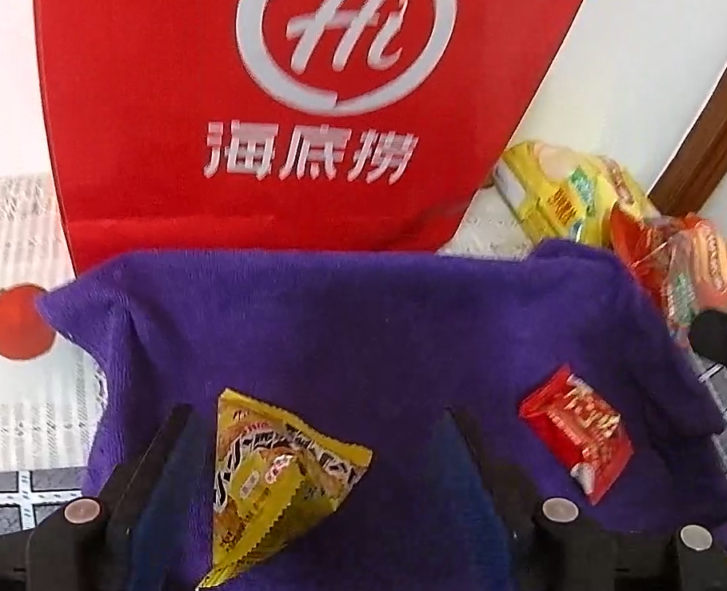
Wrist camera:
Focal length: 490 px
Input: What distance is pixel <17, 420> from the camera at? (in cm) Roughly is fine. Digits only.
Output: 18
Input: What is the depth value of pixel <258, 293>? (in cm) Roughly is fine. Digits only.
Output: 23
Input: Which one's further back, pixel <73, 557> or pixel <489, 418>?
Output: pixel <489, 418>
